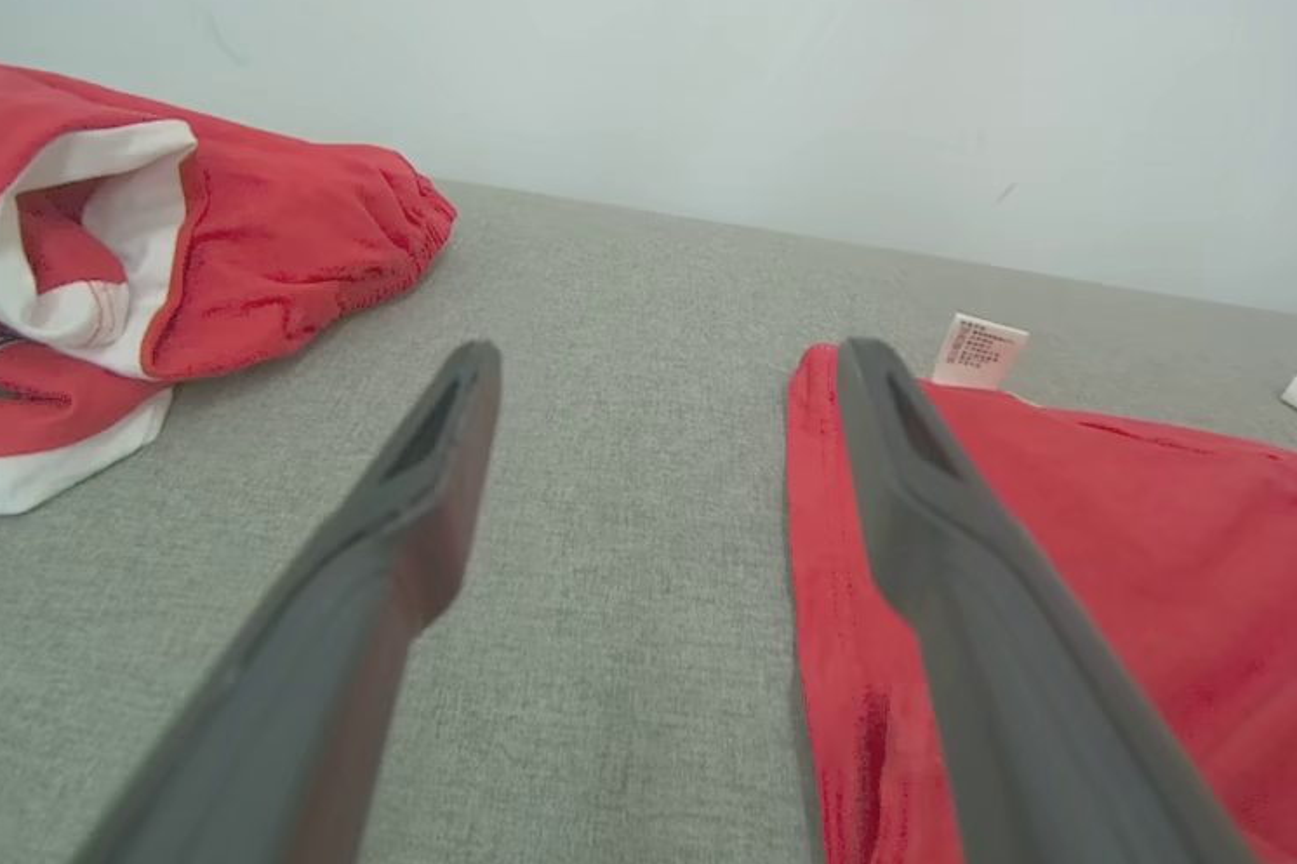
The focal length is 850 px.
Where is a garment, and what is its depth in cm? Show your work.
Pixel: (66, 244)
Opposite edges: (62, 487), (149, 102)
Apparent size = √((149 - 62)² + (487 - 102)²) = 395 px
Real size ≈ 11.7 cm
Depth = focal length × real size / apparent size = 850 × 11.7 / 395 = 25.2 cm
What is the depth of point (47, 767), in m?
0.182
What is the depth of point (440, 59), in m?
0.596
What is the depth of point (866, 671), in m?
0.221
